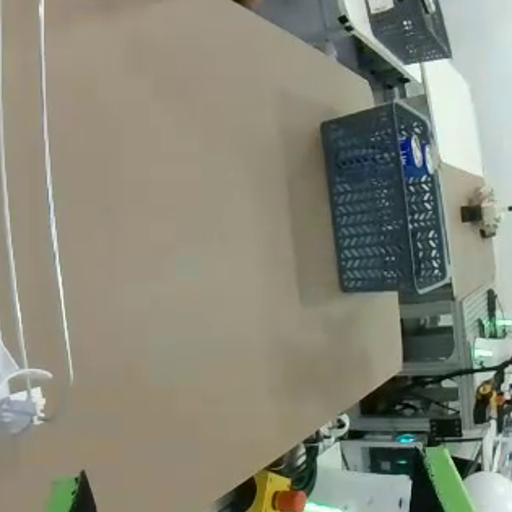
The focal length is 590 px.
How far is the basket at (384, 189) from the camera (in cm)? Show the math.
Actual size: about 28.3 cm
Opposite edges: (374, 108), (396, 291)
Size in pixels = sqrt((396 - 374)^2 + (291 - 108)^2) = 184 px
Distance = focal length * actual size / size in pixels = 590 * 28.3 / 184 = 90.7 cm
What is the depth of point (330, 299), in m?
0.893
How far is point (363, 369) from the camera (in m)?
0.989
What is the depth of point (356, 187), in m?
0.885
